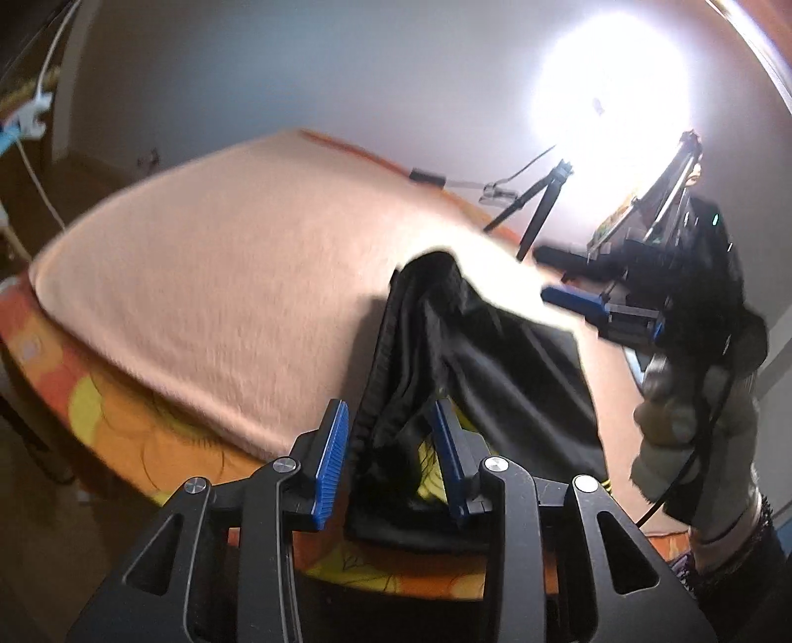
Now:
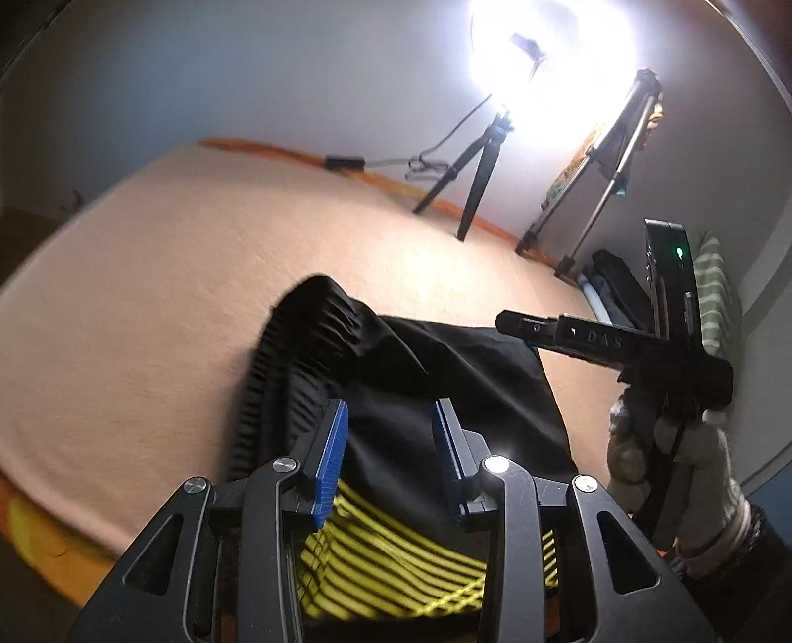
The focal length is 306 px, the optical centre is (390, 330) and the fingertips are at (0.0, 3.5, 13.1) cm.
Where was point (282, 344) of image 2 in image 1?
[410, 288]
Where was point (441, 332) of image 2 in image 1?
[516, 317]
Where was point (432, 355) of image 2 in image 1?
[510, 328]
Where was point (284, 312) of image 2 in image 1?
[413, 270]
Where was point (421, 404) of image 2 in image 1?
[497, 357]
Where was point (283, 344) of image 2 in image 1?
[411, 288]
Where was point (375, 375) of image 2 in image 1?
[470, 331]
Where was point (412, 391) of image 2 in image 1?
[492, 350]
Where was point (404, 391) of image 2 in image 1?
[487, 348]
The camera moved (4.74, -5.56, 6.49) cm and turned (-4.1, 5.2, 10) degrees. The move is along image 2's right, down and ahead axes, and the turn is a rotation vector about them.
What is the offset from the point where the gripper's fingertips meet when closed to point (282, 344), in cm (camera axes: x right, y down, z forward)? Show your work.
Match in image 1: (410, 288)
Lens distortion: small
Without the rotation = (410, 288) rotated by (4.1, -5.2, -10) degrees = (373, 265)
Parallax in x = 373 - 282 = 91 px
Pixels from centre = 373 - 390 = -17 px
Depth = (focal length * move right - pixels from centre * move ahead) / parallax = (306 * 4.74 - (-17) * 6.49) / 91 = (1450.44 - (-110.33)) / 91 = 1560.77 / 91 = 17.2 cm
Right of the camera ~ -6.3 cm
Down from the camera ~ 0.8 cm
From the fingertips = (right, down, depth) - fingertips = (-6.3, 0.8, 17.2) - (0.0, 3.5, 13.1) = (-6.3, -2.7, 4.1) cm
Between the fingers? no
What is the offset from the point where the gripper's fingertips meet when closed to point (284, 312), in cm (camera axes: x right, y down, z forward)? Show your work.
Match in image 1: (413, 270)
Lens distortion: small
Without the rotation = (413, 270) rotated by (4.1, -5.2, -10) degrees = (373, 246)
Parallax in x = 373 - 284 = 89 px
Pixels from centre = 373 - 390 = -17 px
Depth = (focal length * move right - pixels from centre * move ahead) / parallax = (306 * 4.74 - (-17) * 6.49) / 89 = (1450.44 - (-110.33)) / 89 = 1560.77 / 89 = 17.5 cm
Right of the camera ~ -6.3 cm
Down from the camera ~ -1.1 cm
From the fingertips = (right, down, depth) - fingertips = (-6.3, -1.1, 17.5) - (0.0, 3.5, 13.1) = (-6.3, -4.6, 4.4) cm
Between the fingers? no
